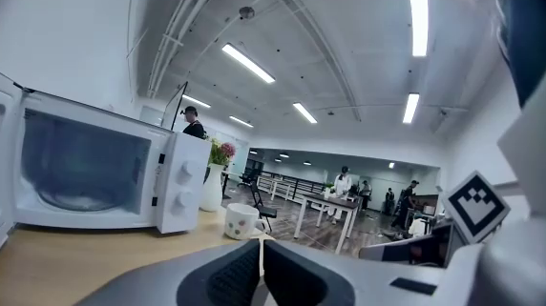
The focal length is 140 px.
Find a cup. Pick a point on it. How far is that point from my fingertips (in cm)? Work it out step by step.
Where the fingertips would meet: at (270, 234), depth ≈ 11.0 cm
Cup: at (240, 220), depth ≈ 39.1 cm
Forward = object depth − fingertip depth = 39.1 − 11.0 = 28.1 cm
Right of the fingertips ≈ -6.6 cm
Down from the fingertips ≈ 9.6 cm
Straight-line distance = √(forward² + right² + down²) = √(28.1² + (-6.6)² + 9.6²) = 30.4 cm
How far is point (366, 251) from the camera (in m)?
0.15
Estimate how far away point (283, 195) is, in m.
5.62
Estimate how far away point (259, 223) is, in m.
0.42
